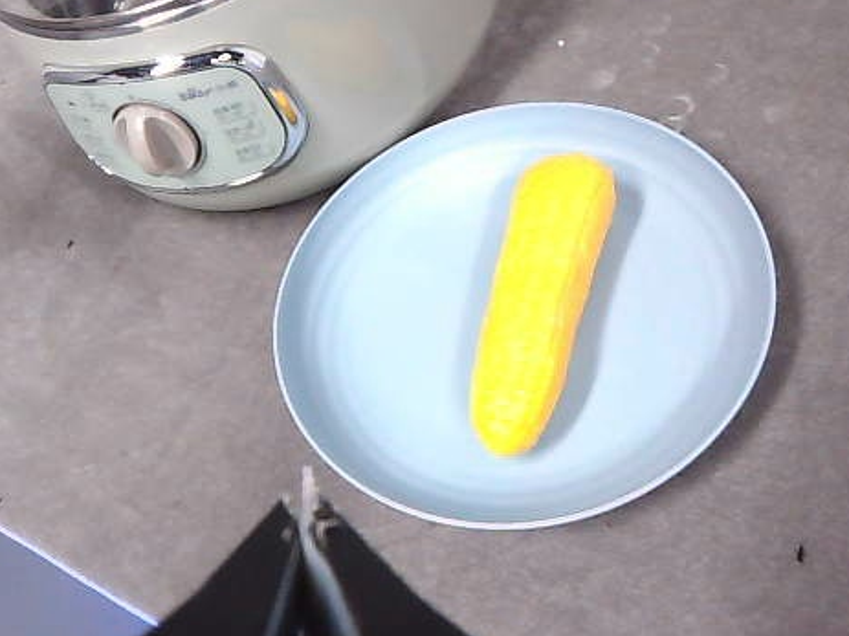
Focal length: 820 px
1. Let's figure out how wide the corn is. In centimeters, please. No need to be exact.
4
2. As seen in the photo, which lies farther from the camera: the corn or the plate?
plate
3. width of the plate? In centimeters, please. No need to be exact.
20
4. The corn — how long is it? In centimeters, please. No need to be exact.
13
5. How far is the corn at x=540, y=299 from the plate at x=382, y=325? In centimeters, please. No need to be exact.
8
